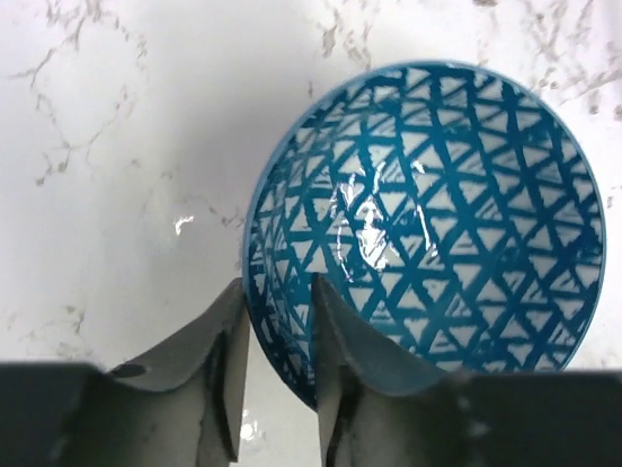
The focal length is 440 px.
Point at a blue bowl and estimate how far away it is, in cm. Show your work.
Position in the image: (429, 187)
Edge pixels: (244, 252), (598, 198)
Apparent span = √((598 - 244)² + (252 - 198)²) = 358 px
Actual span ≈ 12.1 cm
Distance from the camera = focal length · actual span / apparent span = 440 · 12.1 / 358 = 14.9 cm
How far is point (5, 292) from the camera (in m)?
0.17
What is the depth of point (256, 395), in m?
0.19
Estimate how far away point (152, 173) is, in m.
0.18
